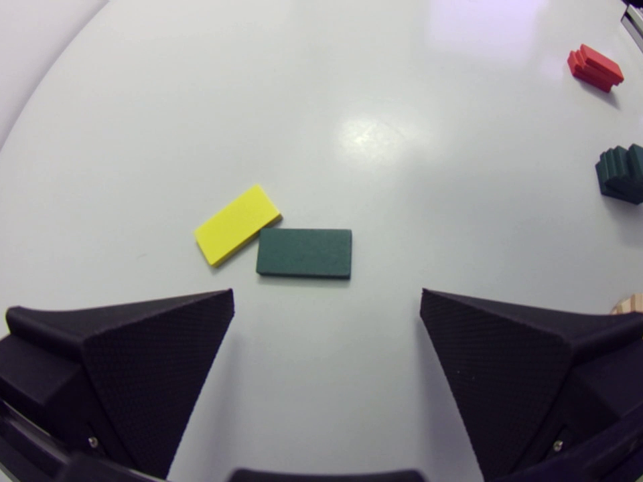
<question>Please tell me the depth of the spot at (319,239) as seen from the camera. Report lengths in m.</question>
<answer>approx. 0.135m</answer>
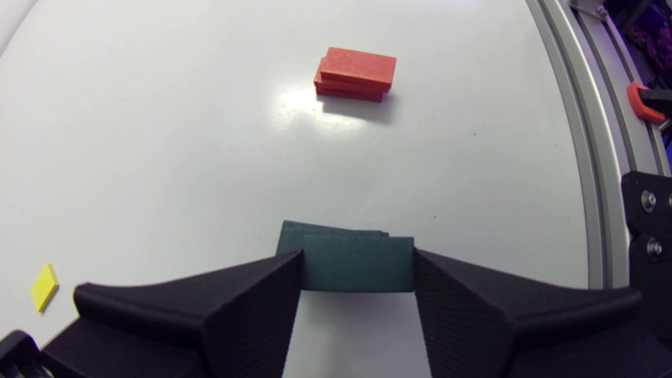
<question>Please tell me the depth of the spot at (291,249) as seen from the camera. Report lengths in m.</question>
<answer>approx. 0.151m</answer>
